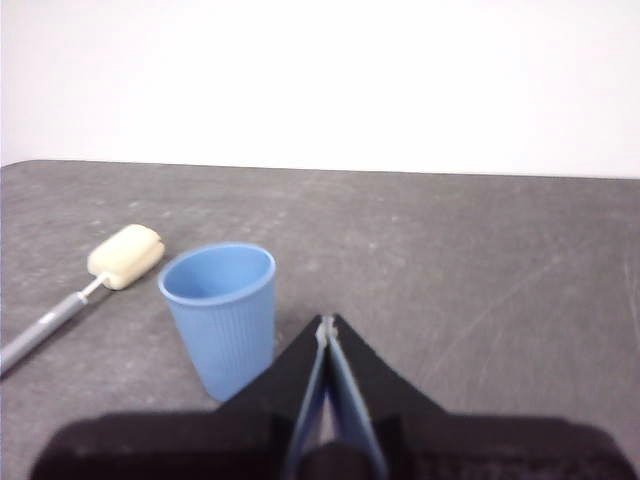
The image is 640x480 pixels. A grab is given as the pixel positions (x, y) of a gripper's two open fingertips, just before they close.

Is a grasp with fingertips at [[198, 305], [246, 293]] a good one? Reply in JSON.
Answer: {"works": false, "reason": "misses"}

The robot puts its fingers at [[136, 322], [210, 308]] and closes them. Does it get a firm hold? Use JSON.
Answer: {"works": true}

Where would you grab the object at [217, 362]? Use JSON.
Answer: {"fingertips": [[161, 318], [282, 290]]}

